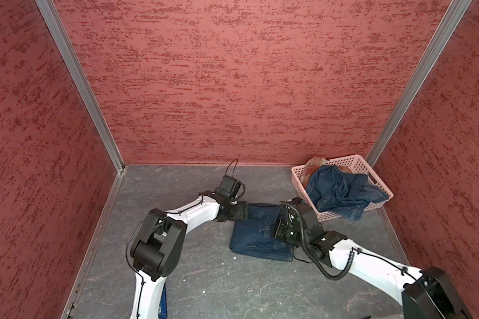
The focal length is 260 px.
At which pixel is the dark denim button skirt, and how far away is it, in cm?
(253, 235), 90.9 cm
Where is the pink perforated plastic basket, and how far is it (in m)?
(354, 164), 1.211 m
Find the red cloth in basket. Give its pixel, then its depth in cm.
(314, 162), 111.0 cm
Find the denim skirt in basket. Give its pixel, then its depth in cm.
(331, 189), 104.0 cm
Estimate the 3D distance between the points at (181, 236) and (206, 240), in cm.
44.1
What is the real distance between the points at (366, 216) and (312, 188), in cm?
25.1
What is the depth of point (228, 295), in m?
0.856
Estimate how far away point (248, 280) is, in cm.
88.9
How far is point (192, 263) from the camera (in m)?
0.924
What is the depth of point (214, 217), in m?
0.733
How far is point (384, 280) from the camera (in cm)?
50.8
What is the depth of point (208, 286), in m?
0.874
